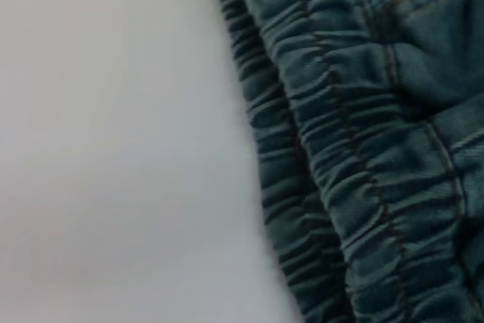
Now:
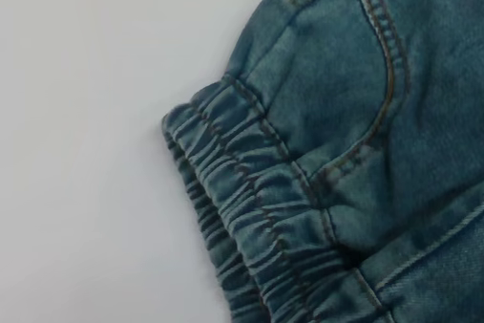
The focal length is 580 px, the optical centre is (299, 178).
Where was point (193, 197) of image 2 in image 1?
[228, 17]
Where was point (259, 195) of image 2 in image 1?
[311, 18]
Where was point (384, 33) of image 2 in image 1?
out of view
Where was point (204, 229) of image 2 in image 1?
[238, 57]
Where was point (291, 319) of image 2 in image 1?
[338, 165]
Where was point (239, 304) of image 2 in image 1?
[269, 147]
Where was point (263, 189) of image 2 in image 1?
[317, 12]
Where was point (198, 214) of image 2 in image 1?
[232, 38]
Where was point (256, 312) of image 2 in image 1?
[289, 158]
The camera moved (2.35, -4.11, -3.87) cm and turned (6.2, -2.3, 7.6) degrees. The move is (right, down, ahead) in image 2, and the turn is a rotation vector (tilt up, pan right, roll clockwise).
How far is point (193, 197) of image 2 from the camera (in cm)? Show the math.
Same point in image 1: (228, 17)
Lens distortion: small
With the camera's turn undone = (228, 17) rotated by (-6.2, 2.3, -7.6) degrees = (237, 92)
Parallax in y = 92 − 197 = -105 px
Pixels from centre = 92 − 178 = -86 px
Depth = (focal length × move down − pixels from centre × move ahead) / parallax = (580 × (-4.11) − (-86) × (-3.87)) / (-105) = (-2383.8 − 332.82) / (-105) = -2716.62 / (-105) = 25.9 cm
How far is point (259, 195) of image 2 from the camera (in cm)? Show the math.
Same point in image 1: (311, 18)
Lens distortion: small
With the camera's turn undone = (311, 18) rotated by (-6.2, 2.3, -7.6) degrees = (317, 82)
Parallax in y = 82 − 195 = -113 px
Pixels from centre = 82 − 178 = -96 px
Depth = (focal length × move down − pixels from centre × move ahead) / parallax = (580 × (-4.11) − (-96) × (-3.87)) / (-113) = (-2383.8 − 371.52) / (-113) = -2755.32 / (-113) = 24.4 cm
